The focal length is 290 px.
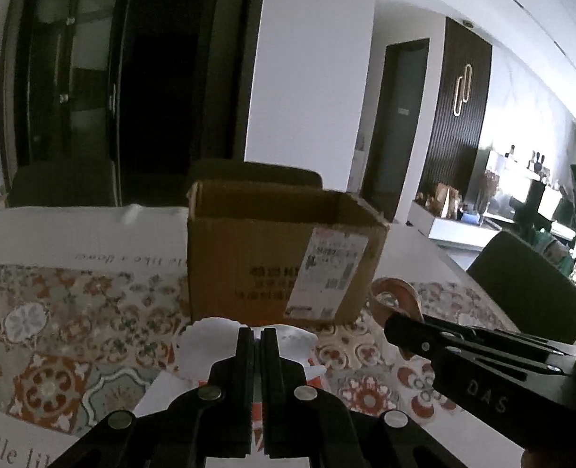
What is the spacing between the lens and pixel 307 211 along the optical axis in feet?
1.534

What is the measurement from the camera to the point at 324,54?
1312mm

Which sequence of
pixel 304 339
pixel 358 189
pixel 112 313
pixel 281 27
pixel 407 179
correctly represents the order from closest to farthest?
1. pixel 304 339
2. pixel 112 313
3. pixel 281 27
4. pixel 407 179
5. pixel 358 189

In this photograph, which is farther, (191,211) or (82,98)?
(82,98)

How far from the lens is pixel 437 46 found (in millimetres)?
2124

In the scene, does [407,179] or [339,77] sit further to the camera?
[407,179]

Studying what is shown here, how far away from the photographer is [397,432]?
0.187 feet

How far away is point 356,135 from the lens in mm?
1544

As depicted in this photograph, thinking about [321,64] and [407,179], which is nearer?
[321,64]

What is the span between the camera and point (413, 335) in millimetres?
150

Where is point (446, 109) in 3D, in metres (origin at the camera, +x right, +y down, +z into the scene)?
(1.535, -1.215, 2.296)

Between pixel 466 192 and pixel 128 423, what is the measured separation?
3.397m

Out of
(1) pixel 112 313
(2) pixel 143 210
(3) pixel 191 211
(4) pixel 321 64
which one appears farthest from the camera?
(4) pixel 321 64

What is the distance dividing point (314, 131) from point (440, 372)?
5.014 feet

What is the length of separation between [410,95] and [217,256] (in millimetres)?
3335

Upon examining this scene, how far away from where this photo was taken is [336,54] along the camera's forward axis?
1.320m

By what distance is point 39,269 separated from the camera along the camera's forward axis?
1.233 ft

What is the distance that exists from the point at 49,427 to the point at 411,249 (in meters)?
0.782

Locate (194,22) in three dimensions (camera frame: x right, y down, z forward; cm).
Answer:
(-46.5, -118.9, 123.3)

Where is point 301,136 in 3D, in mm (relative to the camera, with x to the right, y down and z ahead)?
(82, -523, 1498)

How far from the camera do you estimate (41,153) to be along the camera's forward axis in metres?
1.297

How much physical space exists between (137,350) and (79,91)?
5.530 feet

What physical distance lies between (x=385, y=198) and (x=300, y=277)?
11.046 feet
